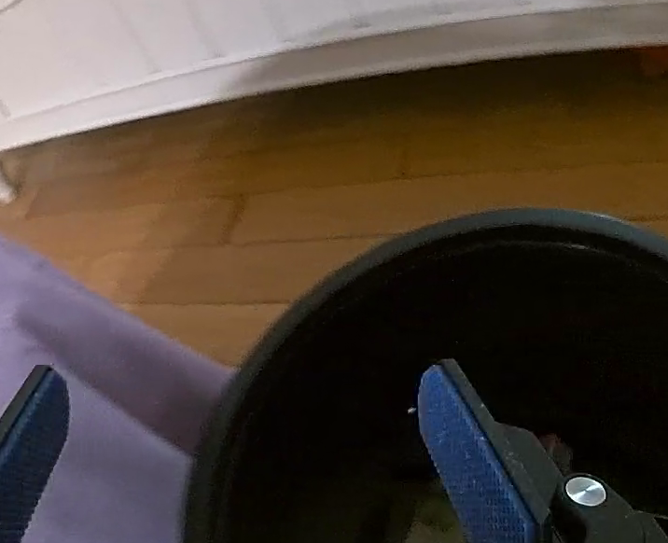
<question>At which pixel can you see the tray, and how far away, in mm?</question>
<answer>I can't see the tray here.</answer>
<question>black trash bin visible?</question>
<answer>yes</answer>
